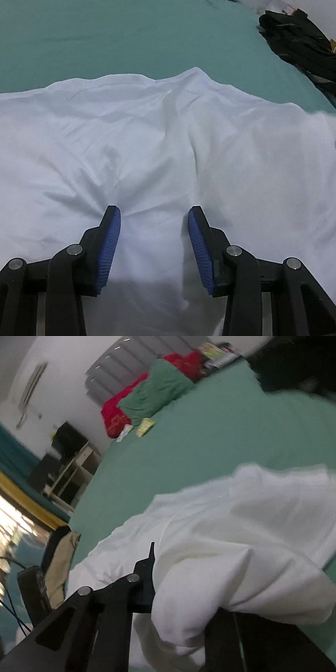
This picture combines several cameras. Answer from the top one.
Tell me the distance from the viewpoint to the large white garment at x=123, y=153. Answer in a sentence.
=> The large white garment at x=123, y=153 lies at roughly 13.8 cm from the camera.
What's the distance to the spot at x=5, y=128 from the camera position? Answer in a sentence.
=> Looking through the camera, the spot at x=5, y=128 is about 12.7 cm away.
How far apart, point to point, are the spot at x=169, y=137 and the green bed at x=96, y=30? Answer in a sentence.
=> The direct distance between the spot at x=169, y=137 and the green bed at x=96, y=30 works out to 25.3 cm.
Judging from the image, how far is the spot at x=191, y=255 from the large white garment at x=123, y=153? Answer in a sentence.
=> The distance separating the spot at x=191, y=255 and the large white garment at x=123, y=153 is roughly 8.0 cm.
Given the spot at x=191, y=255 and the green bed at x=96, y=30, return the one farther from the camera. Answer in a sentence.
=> Checking the spot at x=191, y=255 against the green bed at x=96, y=30, the farther from the camera turns out to be the green bed at x=96, y=30.
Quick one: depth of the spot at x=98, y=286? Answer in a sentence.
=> The spot at x=98, y=286 appears at a camera distance of 6.6 cm.
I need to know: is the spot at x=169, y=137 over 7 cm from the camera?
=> yes
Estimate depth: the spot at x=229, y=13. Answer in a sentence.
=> The depth of the spot at x=229, y=13 is 58.5 cm.
